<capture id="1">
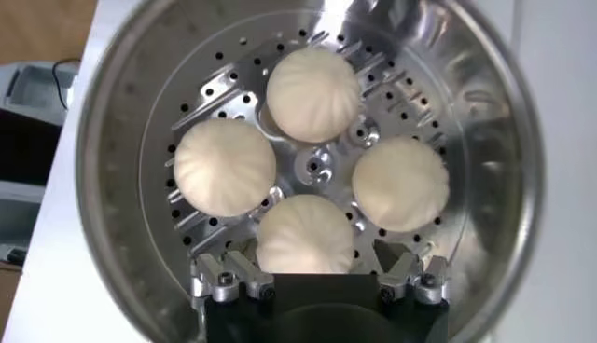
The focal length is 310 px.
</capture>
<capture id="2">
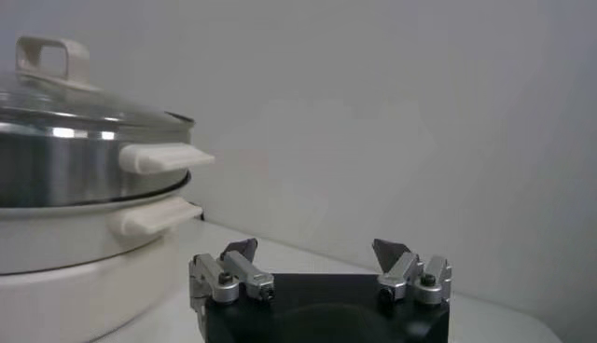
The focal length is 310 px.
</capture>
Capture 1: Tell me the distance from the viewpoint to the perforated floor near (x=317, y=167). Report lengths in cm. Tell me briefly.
The camera is 26.4 cm from the perforated floor near (x=317, y=167).
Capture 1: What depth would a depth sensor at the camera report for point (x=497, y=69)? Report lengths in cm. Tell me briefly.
It's roughly 21.3 cm from the lens.
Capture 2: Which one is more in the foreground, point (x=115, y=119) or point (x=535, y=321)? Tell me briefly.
Closer: point (x=115, y=119)
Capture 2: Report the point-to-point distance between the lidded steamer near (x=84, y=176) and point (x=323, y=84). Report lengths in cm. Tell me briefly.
Close to 40.3 cm.
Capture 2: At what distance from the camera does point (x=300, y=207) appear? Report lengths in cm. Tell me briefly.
I'd say 58.2 cm.
